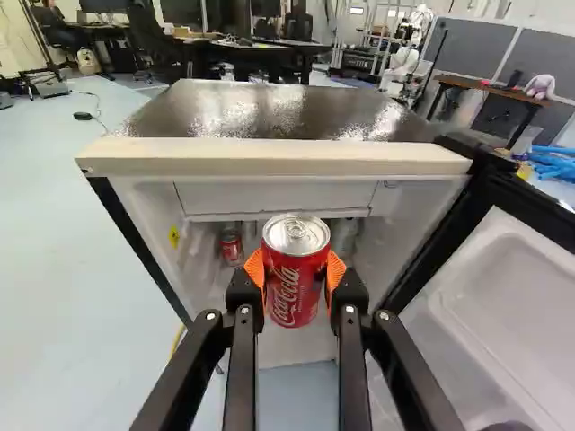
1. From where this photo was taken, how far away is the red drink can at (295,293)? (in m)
~0.137 m
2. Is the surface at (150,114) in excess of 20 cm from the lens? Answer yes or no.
yes
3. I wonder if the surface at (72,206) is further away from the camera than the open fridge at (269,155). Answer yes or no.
yes
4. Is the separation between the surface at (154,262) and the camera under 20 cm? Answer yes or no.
no
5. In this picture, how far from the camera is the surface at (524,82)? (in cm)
~217.3 cm
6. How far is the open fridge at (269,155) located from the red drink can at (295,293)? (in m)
~0.151 m
